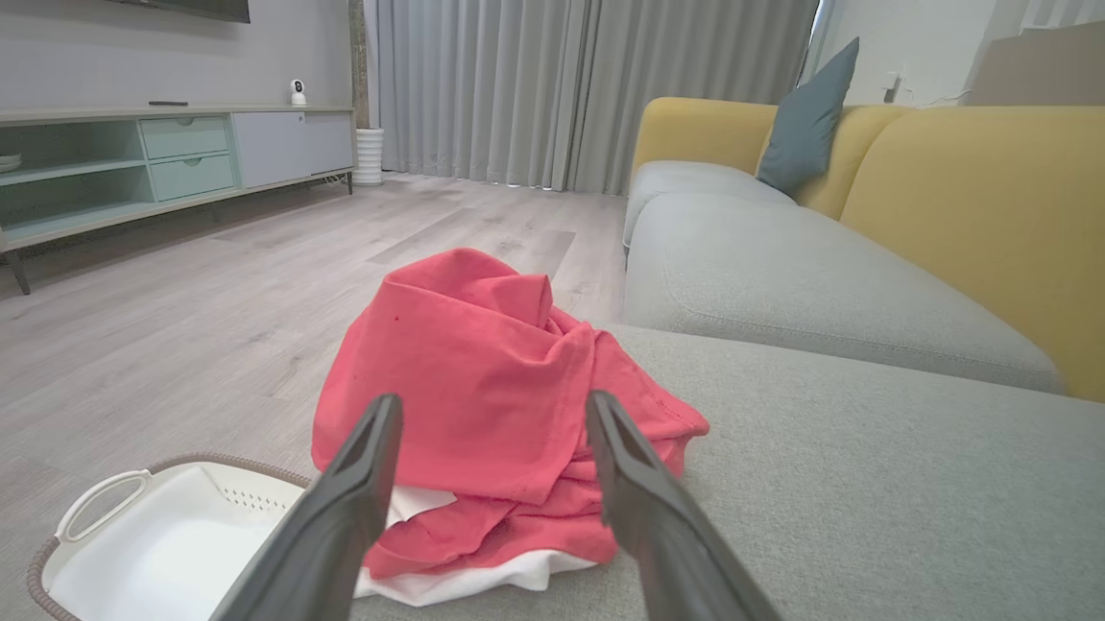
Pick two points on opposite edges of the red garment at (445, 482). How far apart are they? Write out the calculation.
Real span ≈ 19.7 cm
Edge pixels: (371, 575), (576, 320)
Span in the image = √((576 - 371)² + (575 - 320)²) = 327 px
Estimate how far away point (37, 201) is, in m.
1.552
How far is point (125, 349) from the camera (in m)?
1.139
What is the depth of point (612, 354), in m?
0.295
